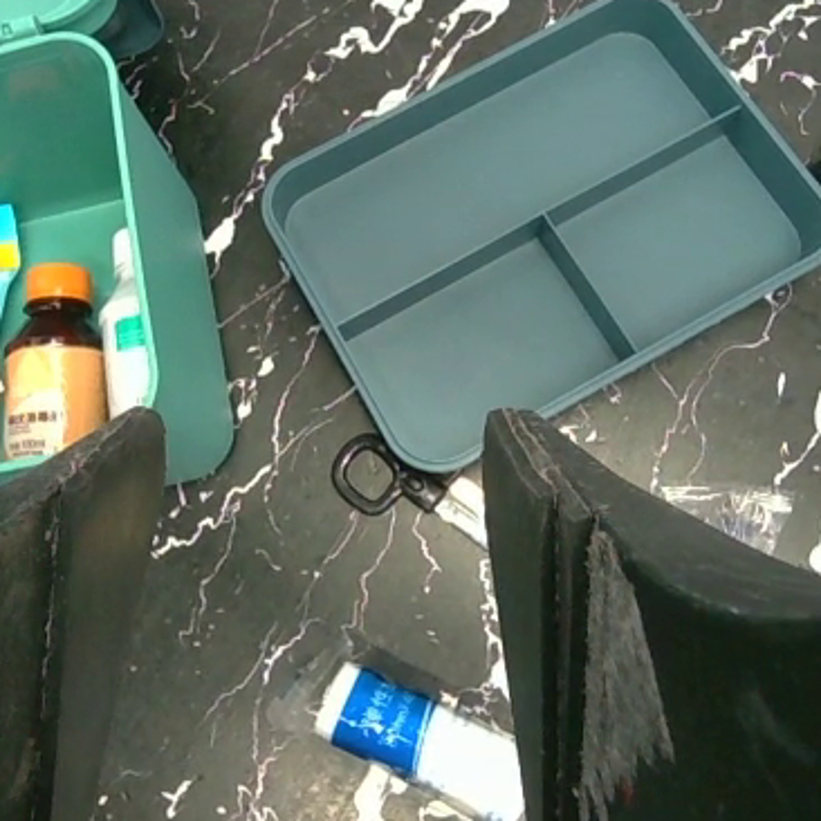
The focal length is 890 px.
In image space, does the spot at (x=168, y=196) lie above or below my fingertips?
above
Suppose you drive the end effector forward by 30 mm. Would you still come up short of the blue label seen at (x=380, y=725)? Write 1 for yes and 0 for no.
0
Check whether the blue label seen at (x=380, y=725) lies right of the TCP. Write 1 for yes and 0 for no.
1
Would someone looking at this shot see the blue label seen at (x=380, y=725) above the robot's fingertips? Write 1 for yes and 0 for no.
0
